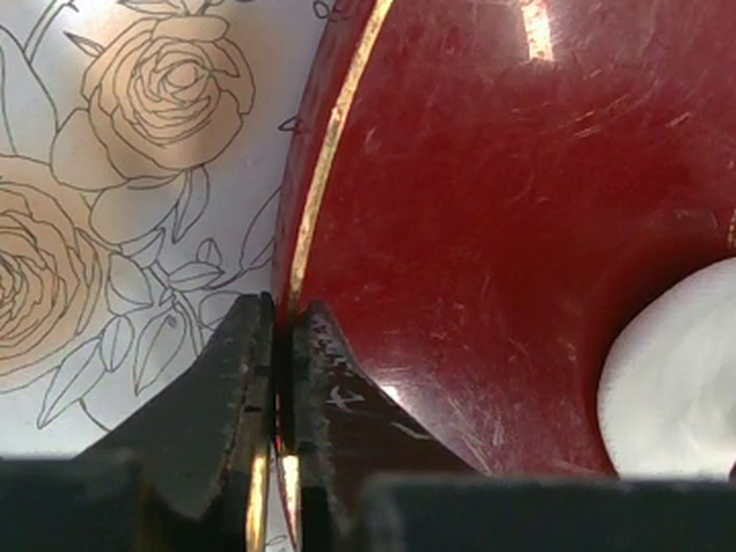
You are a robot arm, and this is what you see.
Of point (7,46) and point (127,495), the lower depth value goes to point (127,495).
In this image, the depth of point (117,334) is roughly 14.9 centimetres.
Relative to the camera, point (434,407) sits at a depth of 18.5 centimetres.
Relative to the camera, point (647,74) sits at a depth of 16.7 centimetres.
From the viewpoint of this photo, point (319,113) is 12.9 centimetres away.
